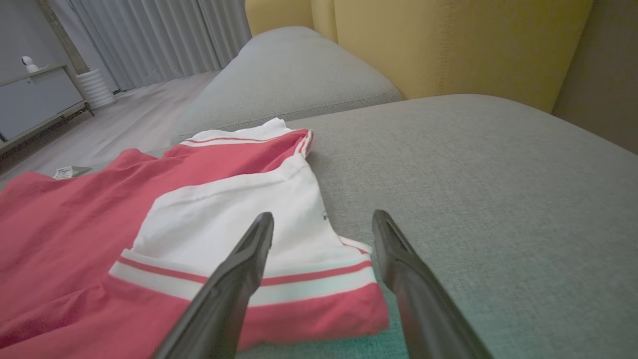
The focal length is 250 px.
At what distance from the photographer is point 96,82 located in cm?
247.2

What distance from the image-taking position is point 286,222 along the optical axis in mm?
158

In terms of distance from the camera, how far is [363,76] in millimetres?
587

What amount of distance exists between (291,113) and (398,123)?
0.937 ft

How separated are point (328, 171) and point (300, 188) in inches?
2.10

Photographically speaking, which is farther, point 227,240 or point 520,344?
point 227,240

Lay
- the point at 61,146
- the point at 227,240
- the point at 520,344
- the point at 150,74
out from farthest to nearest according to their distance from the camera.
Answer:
the point at 150,74
the point at 61,146
the point at 227,240
the point at 520,344

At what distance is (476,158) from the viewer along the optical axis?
0.722 ft

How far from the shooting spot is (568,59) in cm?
45.0

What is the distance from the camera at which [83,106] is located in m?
2.276

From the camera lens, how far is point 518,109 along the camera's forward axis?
306 mm

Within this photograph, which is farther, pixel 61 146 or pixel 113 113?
pixel 113 113

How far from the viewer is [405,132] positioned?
0.274m

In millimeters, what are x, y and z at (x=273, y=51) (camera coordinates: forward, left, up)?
(1020, 193, 621)

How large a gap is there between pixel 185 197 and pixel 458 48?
506mm

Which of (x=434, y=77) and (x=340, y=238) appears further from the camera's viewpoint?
(x=434, y=77)

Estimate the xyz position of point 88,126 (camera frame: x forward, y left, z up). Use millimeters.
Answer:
(2074, 2022, 643)

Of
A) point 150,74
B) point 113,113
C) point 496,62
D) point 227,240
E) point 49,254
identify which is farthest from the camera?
point 150,74

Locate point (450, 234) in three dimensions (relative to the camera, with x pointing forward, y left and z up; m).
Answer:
(0.160, -0.085, -0.022)

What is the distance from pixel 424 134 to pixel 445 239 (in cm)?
14.8

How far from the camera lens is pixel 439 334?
5.9cm

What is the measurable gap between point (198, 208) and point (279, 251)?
0.232ft

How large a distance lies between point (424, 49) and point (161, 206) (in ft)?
1.747
